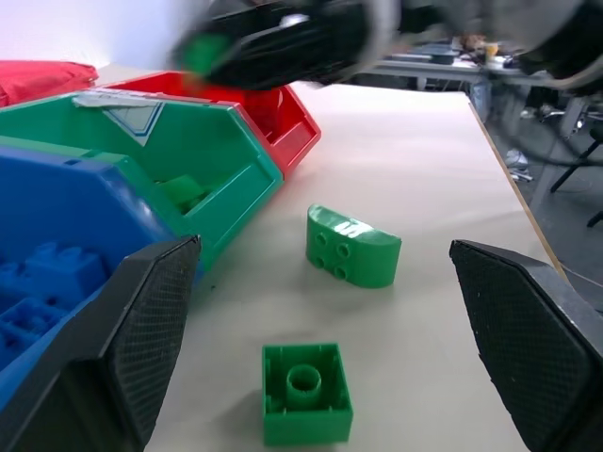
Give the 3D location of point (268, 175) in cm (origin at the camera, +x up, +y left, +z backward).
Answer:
(3.6, 2.2, -26.0)

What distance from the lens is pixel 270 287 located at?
217mm

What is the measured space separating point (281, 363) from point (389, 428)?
49 mm

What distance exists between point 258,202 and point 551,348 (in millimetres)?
192

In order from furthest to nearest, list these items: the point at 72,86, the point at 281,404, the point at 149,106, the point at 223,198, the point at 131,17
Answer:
the point at 131,17 → the point at 72,86 → the point at 149,106 → the point at 223,198 → the point at 281,404

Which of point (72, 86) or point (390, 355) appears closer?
point (390, 355)

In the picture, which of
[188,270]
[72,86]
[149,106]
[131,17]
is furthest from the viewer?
[131,17]

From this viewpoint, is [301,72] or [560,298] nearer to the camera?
[560,298]

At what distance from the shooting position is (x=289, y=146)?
0.308 m

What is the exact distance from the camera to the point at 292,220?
280 millimetres

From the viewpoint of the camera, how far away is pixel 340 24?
0.674 feet

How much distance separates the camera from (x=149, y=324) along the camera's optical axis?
0.226 ft

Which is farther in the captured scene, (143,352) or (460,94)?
(460,94)

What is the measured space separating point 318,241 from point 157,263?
152 millimetres

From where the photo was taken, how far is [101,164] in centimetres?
16.0

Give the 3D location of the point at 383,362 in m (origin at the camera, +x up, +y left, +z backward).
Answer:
(-0.062, -0.039, -0.171)

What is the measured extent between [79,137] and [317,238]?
198mm

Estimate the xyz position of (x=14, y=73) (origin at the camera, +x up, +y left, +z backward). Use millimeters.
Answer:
(194, 358, -461)

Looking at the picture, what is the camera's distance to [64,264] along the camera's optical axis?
0.167 meters

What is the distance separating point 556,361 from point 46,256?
195 mm

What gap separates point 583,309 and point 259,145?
0.743 ft

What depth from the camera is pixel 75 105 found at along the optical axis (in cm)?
27.7

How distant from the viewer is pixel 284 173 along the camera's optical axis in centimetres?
27.7
